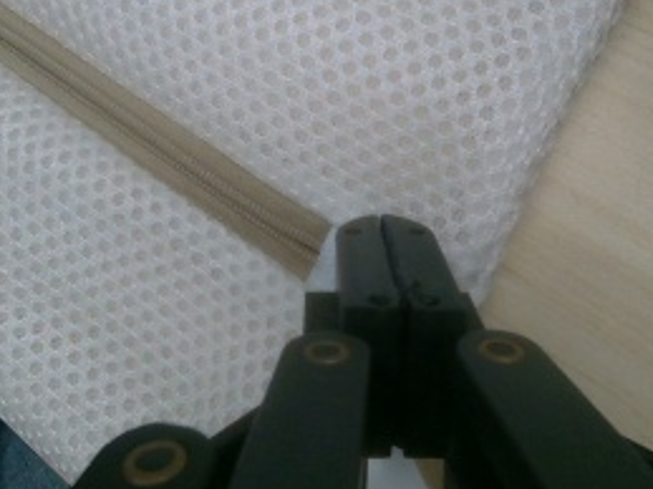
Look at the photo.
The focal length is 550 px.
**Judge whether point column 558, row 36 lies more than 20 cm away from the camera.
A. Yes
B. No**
B. No

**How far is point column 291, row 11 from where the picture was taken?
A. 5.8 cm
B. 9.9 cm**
B. 9.9 cm

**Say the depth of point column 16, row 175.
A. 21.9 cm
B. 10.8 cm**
B. 10.8 cm

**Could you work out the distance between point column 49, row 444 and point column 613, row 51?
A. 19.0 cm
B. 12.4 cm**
B. 12.4 cm

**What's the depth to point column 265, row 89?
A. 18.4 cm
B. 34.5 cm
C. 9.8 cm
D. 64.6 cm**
C. 9.8 cm

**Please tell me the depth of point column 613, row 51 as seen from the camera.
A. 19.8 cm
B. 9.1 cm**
B. 9.1 cm

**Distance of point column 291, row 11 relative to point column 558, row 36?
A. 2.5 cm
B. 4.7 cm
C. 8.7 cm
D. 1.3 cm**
B. 4.7 cm

